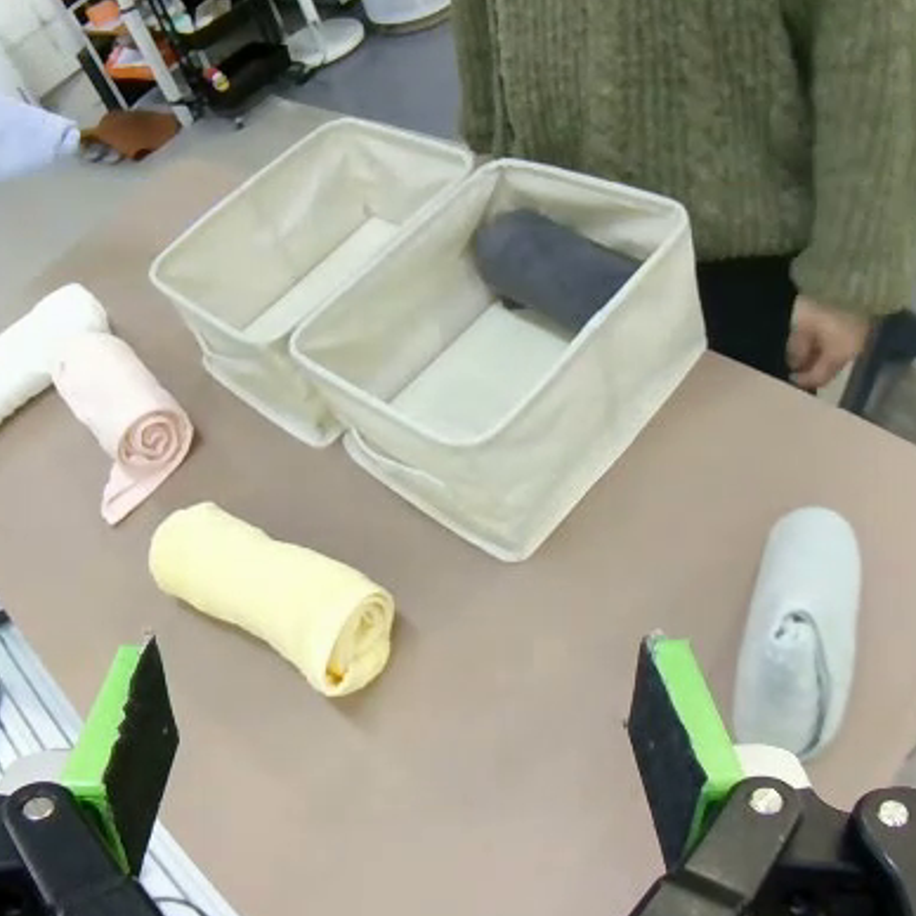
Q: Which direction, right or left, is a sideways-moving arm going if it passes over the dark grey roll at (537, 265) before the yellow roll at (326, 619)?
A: left
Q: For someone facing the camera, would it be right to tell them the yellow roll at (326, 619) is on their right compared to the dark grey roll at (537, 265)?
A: yes
